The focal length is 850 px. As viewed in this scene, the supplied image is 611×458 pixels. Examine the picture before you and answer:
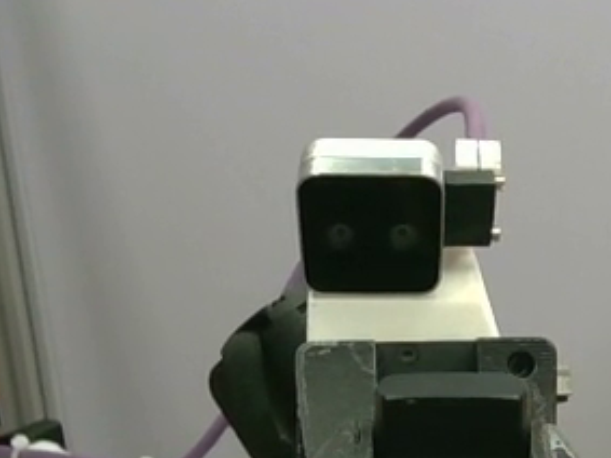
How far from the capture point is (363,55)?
649mm

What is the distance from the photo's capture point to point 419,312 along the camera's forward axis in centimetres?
25.6

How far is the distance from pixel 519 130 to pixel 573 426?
0.794 ft

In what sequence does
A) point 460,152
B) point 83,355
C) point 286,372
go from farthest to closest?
point 83,355 → point 286,372 → point 460,152

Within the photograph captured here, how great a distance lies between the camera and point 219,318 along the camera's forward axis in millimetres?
708

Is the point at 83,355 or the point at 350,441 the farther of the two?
the point at 83,355

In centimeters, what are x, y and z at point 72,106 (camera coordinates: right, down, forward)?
(-17.3, -9.0, 70.3)

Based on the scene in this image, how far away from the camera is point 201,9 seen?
669 millimetres

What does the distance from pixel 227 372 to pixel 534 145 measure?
0.382 meters

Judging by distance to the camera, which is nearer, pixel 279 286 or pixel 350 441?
pixel 350 441

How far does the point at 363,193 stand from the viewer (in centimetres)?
24.2

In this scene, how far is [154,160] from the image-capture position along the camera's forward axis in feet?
2.286

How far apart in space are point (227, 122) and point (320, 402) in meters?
0.476

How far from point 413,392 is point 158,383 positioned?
62.4 centimetres

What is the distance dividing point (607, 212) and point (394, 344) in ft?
1.454

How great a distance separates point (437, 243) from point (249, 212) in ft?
1.462

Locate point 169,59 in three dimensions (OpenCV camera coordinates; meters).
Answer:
(-0.098, -0.124, 0.681)

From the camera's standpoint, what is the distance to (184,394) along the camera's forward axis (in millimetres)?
728

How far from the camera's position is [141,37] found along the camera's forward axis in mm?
683

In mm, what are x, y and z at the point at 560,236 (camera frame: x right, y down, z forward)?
(195, 5, 639)

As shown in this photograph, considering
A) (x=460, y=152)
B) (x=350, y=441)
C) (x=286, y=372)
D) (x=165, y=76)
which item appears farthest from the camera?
(x=165, y=76)

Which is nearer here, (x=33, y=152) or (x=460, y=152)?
(x=460, y=152)

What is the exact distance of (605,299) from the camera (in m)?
0.638
